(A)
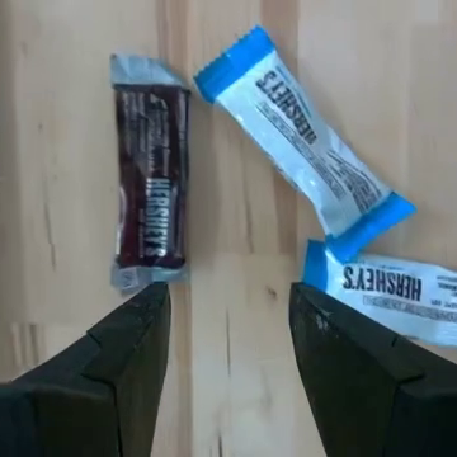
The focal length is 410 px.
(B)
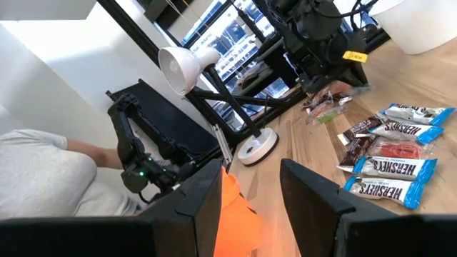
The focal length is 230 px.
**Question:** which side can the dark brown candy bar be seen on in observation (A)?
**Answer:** left

